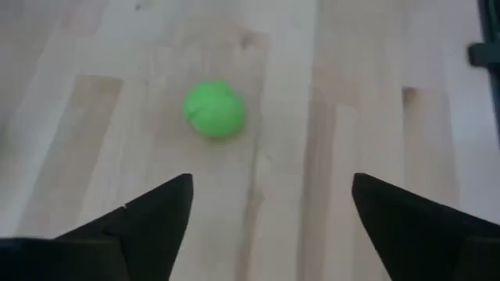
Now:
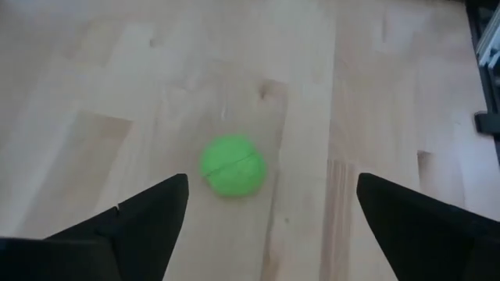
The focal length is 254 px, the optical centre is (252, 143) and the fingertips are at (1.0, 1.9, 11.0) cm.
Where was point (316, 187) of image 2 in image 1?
[298, 127]
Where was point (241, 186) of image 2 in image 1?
[223, 128]
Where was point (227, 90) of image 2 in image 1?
[210, 45]
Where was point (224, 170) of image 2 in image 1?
[204, 110]
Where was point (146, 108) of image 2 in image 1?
[136, 66]
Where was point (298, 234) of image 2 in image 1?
[281, 170]
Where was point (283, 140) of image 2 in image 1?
[264, 86]
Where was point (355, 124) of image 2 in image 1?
[337, 66]
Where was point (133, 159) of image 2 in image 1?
[126, 112]
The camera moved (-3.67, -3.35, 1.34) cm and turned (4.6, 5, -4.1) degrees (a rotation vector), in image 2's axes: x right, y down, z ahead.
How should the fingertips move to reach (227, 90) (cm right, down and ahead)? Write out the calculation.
Same point in image 1: (210, 45)
Lens distortion: small
Corrected for the turn = (210, 45) rotated by (-4.6, -5, 4.1) degrees = (195, 63)
Parallax in x = 195 − 227 = -32 px
Pixels from centre = 195 − 252 = -57 px
Depth = (focal length × move right − pixels from centre × move ahead) ÷ parallax = (254 × (-3.67) − (-57) × 1.34) ÷ (-32) = (-932.18 − (-76.38)) ÷ (-32) = -855.8 ÷ (-32) = 26.7 cm
Right of the camera = (x − centre x) × depth ÷ focal length = (227 − 252) × 26.7 ÷ 254 = -2.6 cm
Down from the camera = (y − centre y) × depth ÷ focal length = (90 − 143) × 26.7 ÷ 254 = -5.6 cm
From the fingertips = (right, down, depth) − fingertips = (-2.6, -5.6, 26.7) − (1.0, 1.9, 11.0) = (-3.6, -7.5, 15.7) cm
Between the fingers? no
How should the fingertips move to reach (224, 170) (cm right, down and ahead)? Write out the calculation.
Same point in image 1: (204, 110)
Lens distortion: small
Corrected for the turn = (204, 110) rotated by (-4.6, -5, 4.1) degrees = (183, 126)
Parallax in y = 126 − 170 = -44 px
Pixels from centre = 126 − 143 = -17 px
Depth = (focal length × move down − pixels from centre × move ahead) ÷ parallax = (254 × (-3.35) − (-17) × 1.34) ÷ (-44) = (-850.9 − (-22.78)) ÷ (-44) = -828.12 ÷ (-44) = 18.8 cm
Right of the camera = (x − centre x) × depth ÷ focal length = (224 − 252) × 18.8 ÷ 254 = -2.1 cm
Down from the camera = (y − centre y) × depth ÷ focal length = (170 − 143) × 18.8 ÷ 254 = 2.0 cm
From the fingertips = (right, down, depth) − fingertips = (-2.1, 2.0, 18.8) − (1.0, 1.9, 11.0) = (-3.1, 0.1, 7.8) cm
Between the fingers? no
